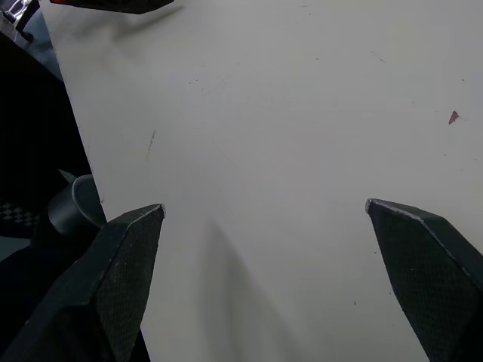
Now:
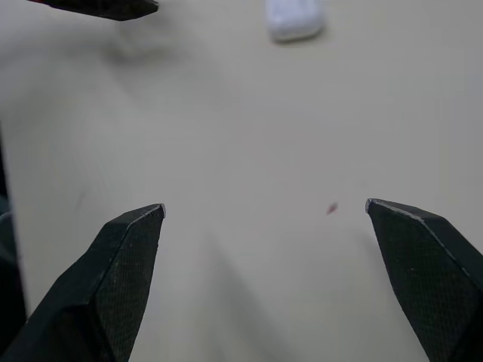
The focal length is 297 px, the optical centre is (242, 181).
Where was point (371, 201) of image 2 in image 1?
on the gripper
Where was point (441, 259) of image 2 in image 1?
on the gripper
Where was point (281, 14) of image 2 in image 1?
out of view
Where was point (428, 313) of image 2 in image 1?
on the gripper
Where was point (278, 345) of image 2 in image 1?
hidden
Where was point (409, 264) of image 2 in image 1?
on the gripper
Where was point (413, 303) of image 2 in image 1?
on the gripper
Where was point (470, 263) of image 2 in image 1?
on the gripper
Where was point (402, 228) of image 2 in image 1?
on the gripper
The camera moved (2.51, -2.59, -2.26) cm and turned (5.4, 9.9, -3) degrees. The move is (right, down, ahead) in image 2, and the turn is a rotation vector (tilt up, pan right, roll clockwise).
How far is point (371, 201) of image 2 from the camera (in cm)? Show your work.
In image 1: it moves with the camera, so can't triangulate
Depth ≈ 10.1 cm
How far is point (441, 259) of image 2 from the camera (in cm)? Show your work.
In image 1: it moves with the camera, so can't triangulate
Depth ≈ 6.6 cm
